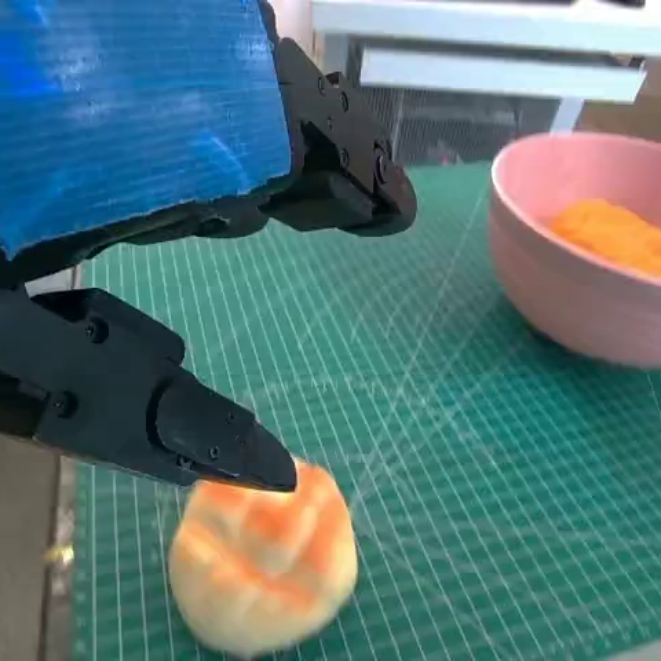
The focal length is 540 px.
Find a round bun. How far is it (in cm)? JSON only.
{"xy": [262, 557], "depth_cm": 19.6}
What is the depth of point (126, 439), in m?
0.09
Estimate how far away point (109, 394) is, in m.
0.09
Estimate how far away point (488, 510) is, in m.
0.27
